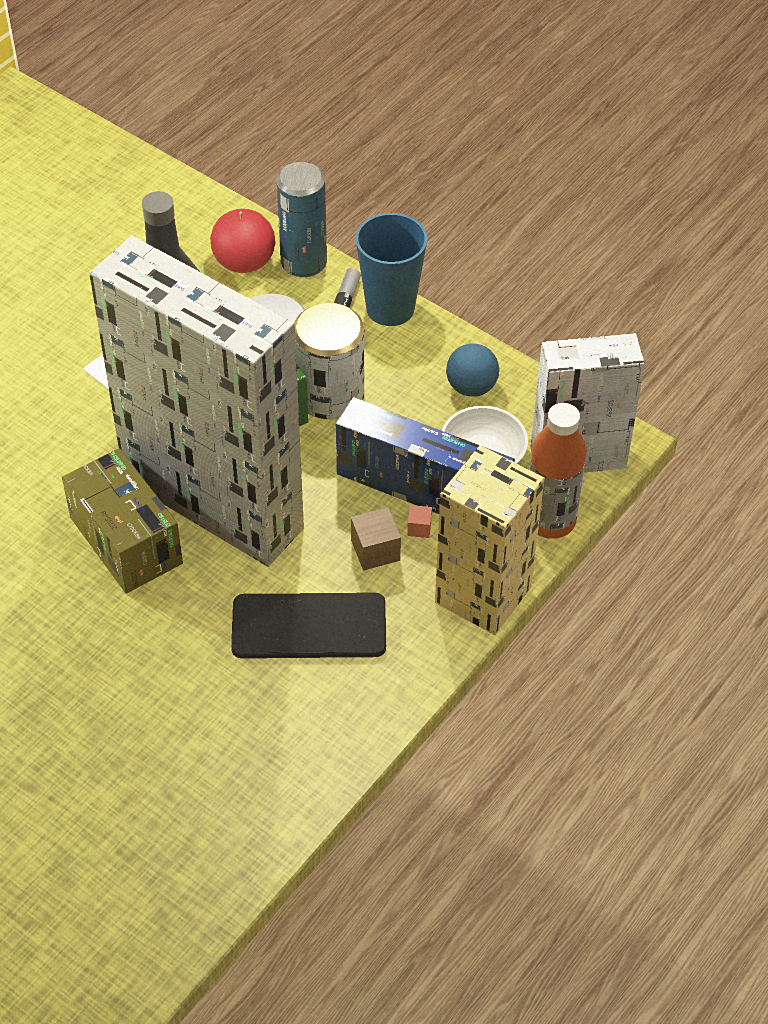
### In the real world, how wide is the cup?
It's about 0.07m across.

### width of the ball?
About 0.06m.

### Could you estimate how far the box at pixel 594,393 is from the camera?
1.87m.

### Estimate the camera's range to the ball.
It's roughly 1.99m from the lens.

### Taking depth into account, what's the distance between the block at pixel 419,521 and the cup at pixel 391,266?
My estimate is 0.29m.

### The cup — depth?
I'd say 2.00m.

